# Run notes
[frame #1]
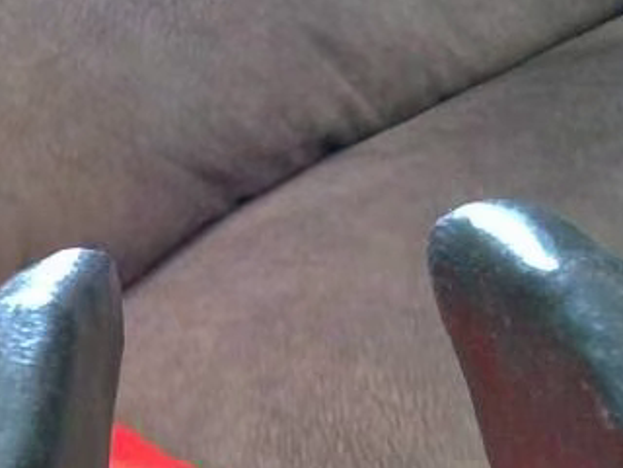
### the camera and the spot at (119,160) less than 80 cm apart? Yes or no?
Yes

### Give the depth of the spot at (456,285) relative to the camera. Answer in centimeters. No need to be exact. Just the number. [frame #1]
10

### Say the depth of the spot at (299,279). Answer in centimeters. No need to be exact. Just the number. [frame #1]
34

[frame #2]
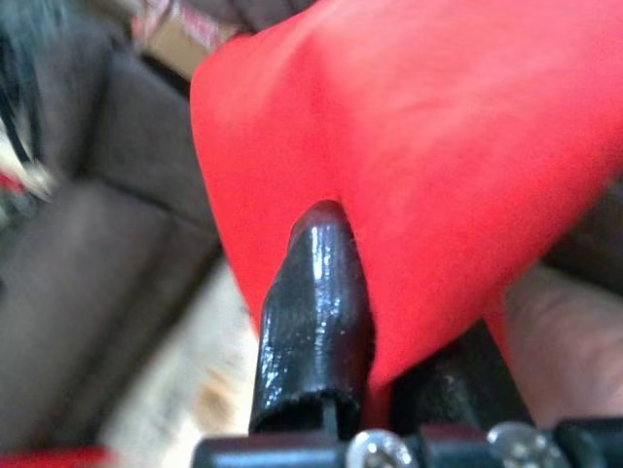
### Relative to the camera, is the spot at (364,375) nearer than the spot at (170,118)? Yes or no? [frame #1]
Yes

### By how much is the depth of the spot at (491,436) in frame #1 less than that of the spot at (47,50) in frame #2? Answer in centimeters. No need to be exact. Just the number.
68

